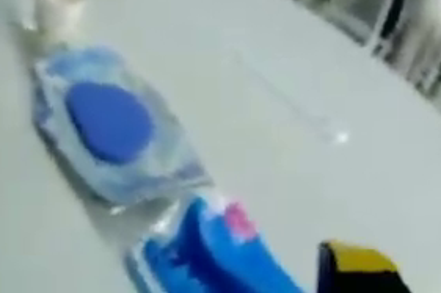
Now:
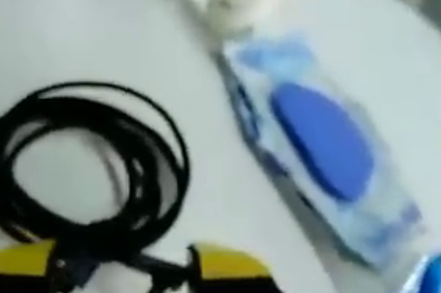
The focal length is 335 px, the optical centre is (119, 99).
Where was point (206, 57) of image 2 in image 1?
[25, 71]
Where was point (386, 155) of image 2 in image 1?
[172, 127]
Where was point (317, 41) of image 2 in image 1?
[149, 47]
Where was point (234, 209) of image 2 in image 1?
[11, 168]
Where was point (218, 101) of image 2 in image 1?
[22, 101]
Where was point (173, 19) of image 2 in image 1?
[9, 49]
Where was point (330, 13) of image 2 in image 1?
[181, 21]
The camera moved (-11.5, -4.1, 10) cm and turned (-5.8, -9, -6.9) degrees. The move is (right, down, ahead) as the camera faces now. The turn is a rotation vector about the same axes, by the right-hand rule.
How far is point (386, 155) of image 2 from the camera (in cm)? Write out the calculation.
Same point in image 1: (172, 127)
Lens distortion: too large to triangulate
Depth ≈ 20.1 cm
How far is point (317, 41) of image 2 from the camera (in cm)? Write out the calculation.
Same point in image 1: (149, 47)
Lens distortion: too large to triangulate
Depth ≈ 35.2 cm
